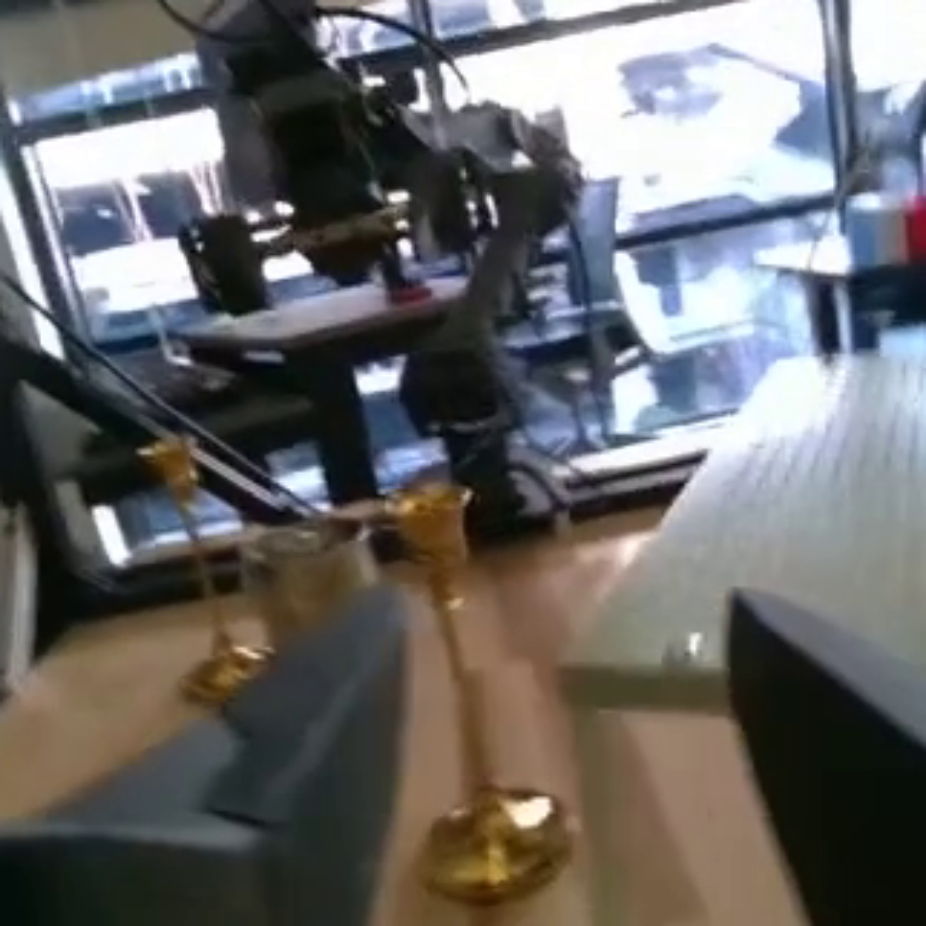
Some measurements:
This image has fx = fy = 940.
forward gap from the gripper tips along the approach axis to the tall gold holder at (x=498, y=844) = 20.9 centimeters
horizontal and vertical TCP correction for the tall gold holder at (x=498, y=844) = 0.9 centimeters left / 22.8 centimeters down
